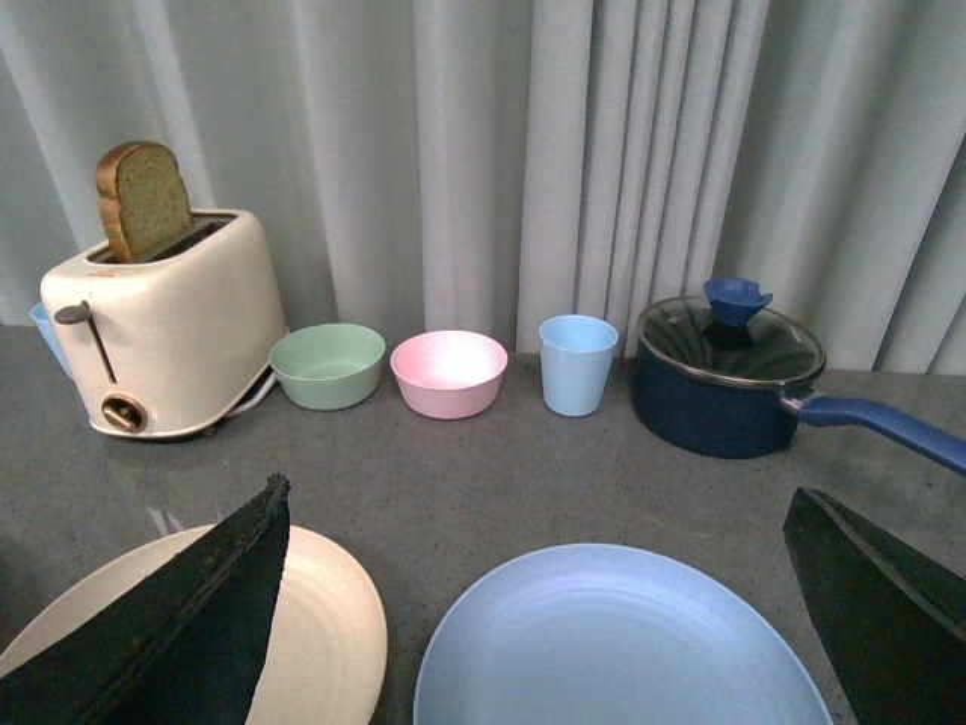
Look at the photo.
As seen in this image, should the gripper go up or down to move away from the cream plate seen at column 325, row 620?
Up
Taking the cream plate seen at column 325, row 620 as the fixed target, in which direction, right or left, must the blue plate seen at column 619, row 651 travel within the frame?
Left
